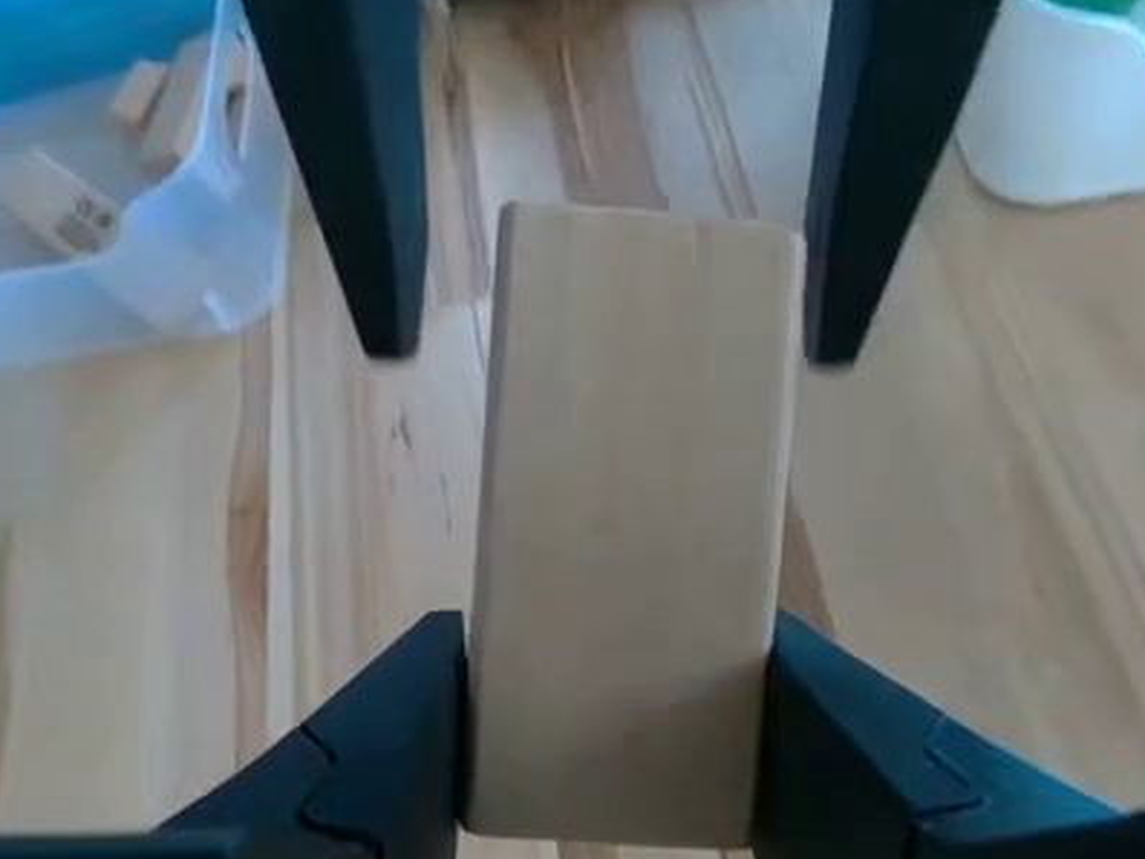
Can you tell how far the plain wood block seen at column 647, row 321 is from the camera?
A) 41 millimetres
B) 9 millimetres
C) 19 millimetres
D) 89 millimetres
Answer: D
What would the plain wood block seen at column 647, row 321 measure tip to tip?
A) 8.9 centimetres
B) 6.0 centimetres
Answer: B
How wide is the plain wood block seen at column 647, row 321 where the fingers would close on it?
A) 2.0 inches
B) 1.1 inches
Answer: B
